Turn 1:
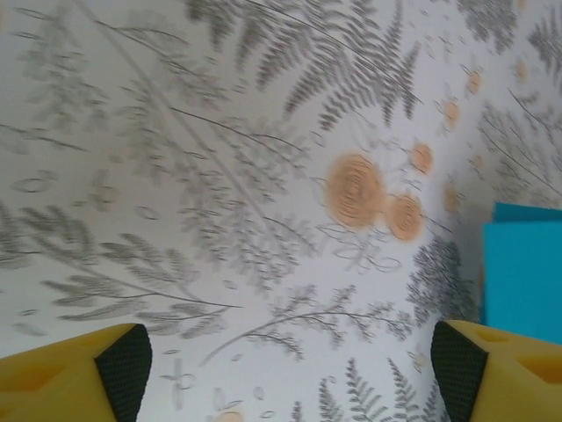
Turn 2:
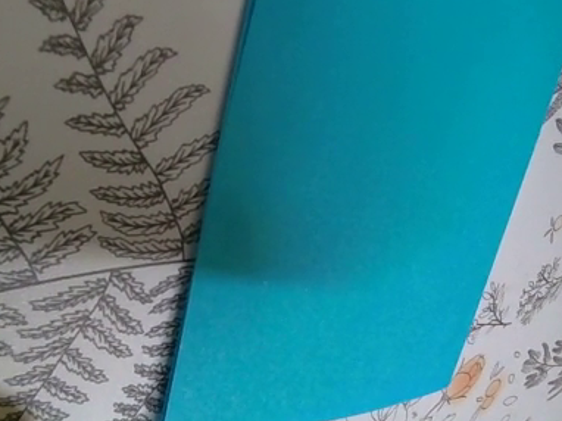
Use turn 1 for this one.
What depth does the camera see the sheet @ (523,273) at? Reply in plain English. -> Around 18.5 centimeters.
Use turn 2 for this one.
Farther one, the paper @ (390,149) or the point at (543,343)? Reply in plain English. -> The point at (543,343) lies farther out.
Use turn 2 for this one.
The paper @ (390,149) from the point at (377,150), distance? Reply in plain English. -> Straight line: 0.4 centimeters.
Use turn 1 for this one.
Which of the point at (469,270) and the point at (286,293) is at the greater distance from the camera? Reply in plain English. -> The point at (469,270), it's more distant.
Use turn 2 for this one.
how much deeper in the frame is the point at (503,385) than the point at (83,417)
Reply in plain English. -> About 11.9 centimeters further away.
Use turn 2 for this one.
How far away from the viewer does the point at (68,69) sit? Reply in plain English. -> The depth is 7.3 centimeters.
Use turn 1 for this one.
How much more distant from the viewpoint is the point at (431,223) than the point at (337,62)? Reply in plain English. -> Close to 3.5 centimeters.
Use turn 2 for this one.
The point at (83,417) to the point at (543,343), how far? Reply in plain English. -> About 18.7 centimeters apart.
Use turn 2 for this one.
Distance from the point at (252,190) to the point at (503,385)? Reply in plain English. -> Roughly 15.9 centimeters.
